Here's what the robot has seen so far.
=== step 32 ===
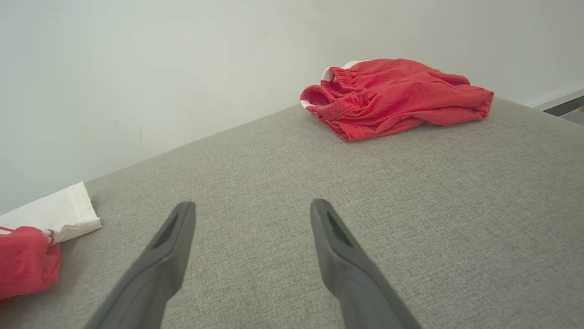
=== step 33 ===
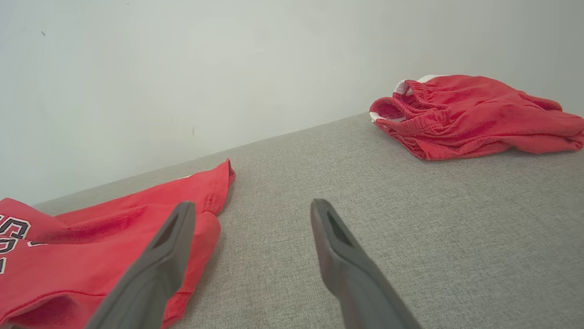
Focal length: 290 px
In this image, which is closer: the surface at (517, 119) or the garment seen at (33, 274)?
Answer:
the garment seen at (33, 274)
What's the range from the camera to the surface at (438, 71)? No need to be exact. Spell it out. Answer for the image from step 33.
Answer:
sixty-one centimetres
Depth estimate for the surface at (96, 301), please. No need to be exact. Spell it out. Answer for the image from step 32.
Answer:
nineteen centimetres
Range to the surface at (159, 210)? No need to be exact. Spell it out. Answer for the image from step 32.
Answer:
twenty-seven centimetres
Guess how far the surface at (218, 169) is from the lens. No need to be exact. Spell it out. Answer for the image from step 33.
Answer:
thirty-two centimetres
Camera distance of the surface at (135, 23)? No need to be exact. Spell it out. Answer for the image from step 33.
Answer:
fifty-one centimetres
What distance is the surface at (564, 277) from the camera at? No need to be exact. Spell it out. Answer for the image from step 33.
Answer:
seventeen centimetres
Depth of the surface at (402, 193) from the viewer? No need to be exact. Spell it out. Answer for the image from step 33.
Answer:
twenty-six centimetres
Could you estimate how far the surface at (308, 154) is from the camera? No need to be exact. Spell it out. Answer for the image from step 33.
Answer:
thirty-six centimetres
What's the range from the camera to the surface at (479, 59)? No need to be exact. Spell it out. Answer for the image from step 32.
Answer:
seventy centimetres
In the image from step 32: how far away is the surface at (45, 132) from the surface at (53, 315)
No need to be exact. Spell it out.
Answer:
forty-nine centimetres
